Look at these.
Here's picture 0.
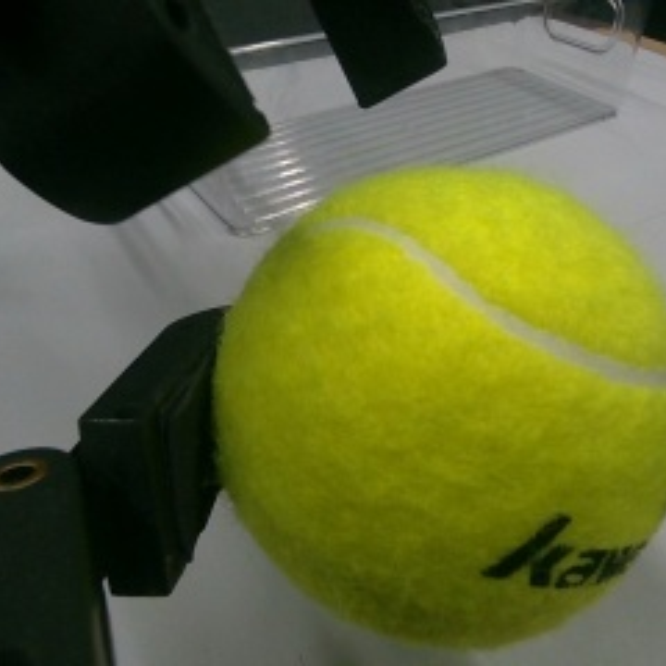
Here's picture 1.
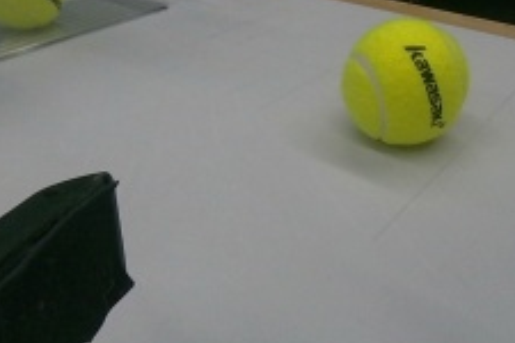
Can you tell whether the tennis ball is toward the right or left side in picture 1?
Right
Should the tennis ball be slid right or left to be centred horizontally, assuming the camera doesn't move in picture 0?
Left
